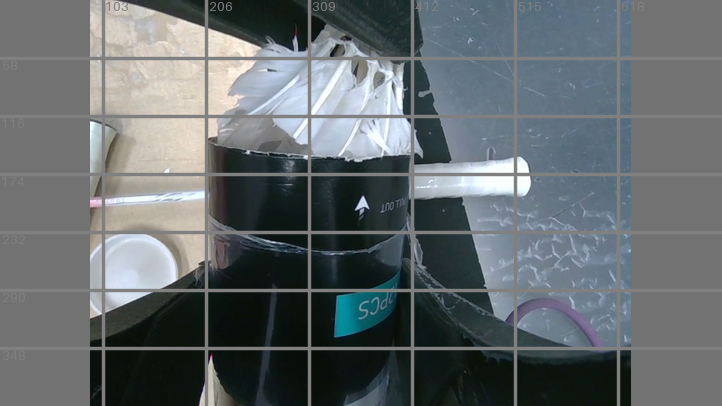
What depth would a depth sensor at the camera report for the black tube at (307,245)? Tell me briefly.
About 92 mm.
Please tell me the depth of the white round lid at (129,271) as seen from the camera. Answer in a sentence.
I'd estimate 256 mm.
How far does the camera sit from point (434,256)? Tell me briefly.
Somewhere near 288 mm.
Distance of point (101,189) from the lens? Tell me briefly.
Close to 265 mm.
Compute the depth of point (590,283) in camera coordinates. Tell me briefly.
302 mm.
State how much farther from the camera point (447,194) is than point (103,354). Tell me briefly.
By about 214 mm.
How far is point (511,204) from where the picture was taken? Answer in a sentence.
The camera is 302 mm from point (511,204).
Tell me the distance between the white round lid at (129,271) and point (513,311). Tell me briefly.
Approximately 296 mm.
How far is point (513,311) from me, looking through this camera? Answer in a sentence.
The camera is 291 mm from point (513,311).
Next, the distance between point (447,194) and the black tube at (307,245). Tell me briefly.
Roughly 201 mm.
